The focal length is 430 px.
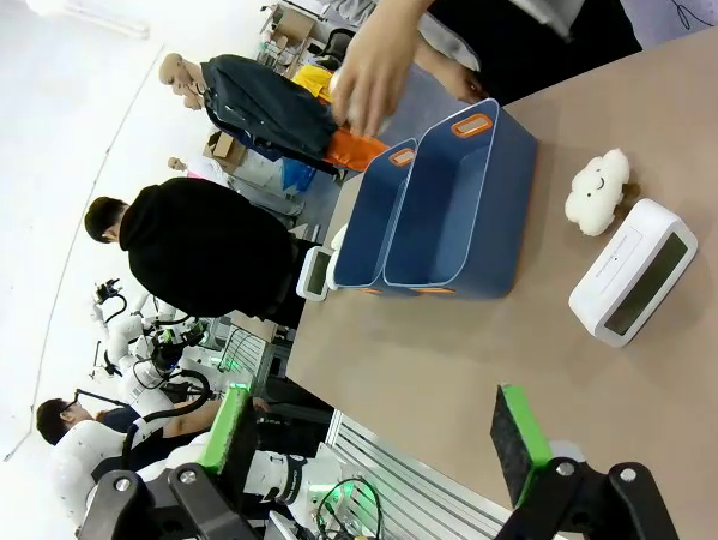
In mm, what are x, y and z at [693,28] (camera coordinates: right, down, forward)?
(1353, -989, 1180)

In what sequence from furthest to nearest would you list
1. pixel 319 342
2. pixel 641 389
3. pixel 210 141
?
1. pixel 210 141
2. pixel 319 342
3. pixel 641 389

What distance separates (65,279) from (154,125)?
2.08 metres

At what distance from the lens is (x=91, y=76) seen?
4.01 metres

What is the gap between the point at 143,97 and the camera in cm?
451.0

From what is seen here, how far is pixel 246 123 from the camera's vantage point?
80.37 inches

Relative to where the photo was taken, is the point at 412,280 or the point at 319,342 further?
the point at 319,342

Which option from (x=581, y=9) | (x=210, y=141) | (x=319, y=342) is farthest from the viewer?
(x=210, y=141)

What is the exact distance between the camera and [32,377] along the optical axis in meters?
3.73

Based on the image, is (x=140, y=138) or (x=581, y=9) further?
(x=140, y=138)

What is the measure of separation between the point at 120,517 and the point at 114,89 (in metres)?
5.45

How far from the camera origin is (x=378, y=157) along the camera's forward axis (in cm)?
86.4

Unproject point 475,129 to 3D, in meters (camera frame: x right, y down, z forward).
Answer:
(0.183, -0.222, 0.646)

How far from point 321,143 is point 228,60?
2.081 ft

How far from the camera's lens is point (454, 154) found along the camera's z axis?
2.382 ft

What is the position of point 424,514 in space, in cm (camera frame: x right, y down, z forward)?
(12.4, 45.7, 72.2)

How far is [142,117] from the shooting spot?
4.54 meters

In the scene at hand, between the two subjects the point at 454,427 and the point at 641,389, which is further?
the point at 454,427

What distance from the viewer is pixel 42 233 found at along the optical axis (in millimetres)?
3829

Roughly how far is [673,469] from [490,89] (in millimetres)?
773

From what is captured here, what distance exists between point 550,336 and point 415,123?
107.90 inches

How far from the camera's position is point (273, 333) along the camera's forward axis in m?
2.21
